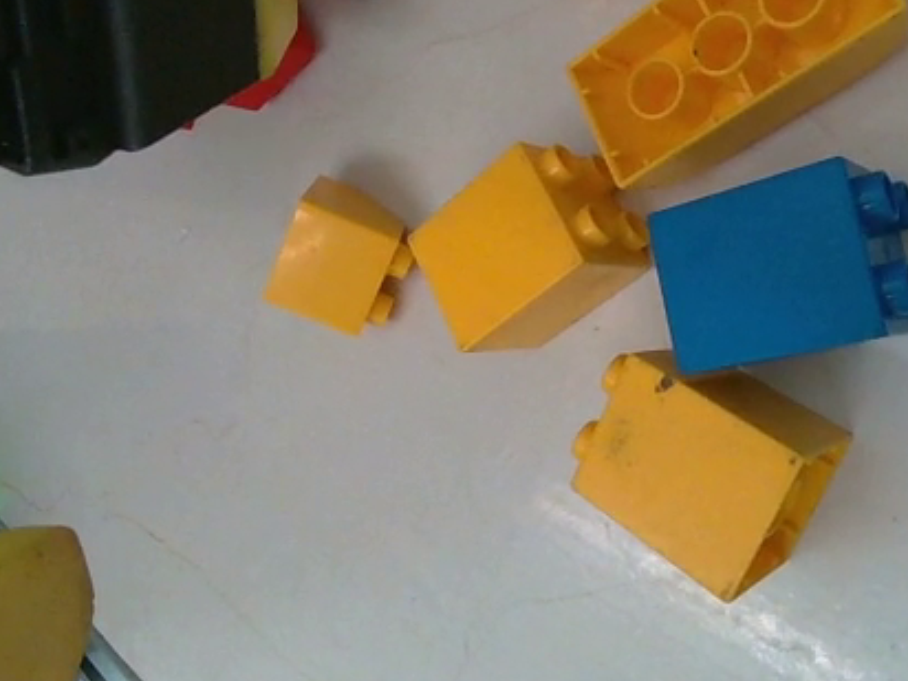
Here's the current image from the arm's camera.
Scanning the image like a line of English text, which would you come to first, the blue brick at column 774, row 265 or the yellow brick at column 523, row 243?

the yellow brick

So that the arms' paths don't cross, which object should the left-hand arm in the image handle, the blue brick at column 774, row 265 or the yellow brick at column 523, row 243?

the yellow brick

